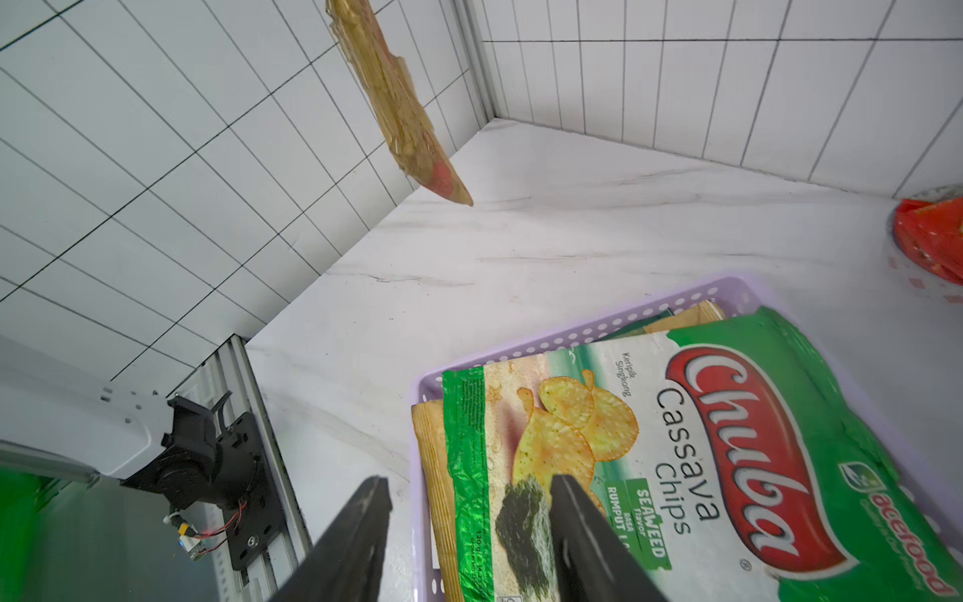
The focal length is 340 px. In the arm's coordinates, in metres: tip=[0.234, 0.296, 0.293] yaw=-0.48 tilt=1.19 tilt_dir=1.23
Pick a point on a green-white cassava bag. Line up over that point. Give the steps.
Green-white cassava bag: pixel (729, 443)
Where the gripper would land: (570, 571)
Error right in the picture: about 0.130 m
Error up in the picture: about 0.061 m
Picture right, in the arm's axes = (cos(yaw), sin(yaw)) = (cos(-0.48), sin(-0.48)) = (0.887, -0.462)
Picture up, in the arm's axes = (-sin(yaw), cos(yaw)) = (0.462, 0.887)
Move = error right * picture right + error up * picture up = 0.130 * (0.887, -0.462) + 0.061 * (0.462, 0.887) = (0.143, -0.006) m
New position = tip + move = (0.234, 0.296) + (0.143, -0.006) = (0.377, 0.290) m
Distance to move = sqrt(0.143^2 + (-0.006)^2) = 0.143 m
Lined up to begin with (within 0.02 m)? 0.143 >= 0.02, so no
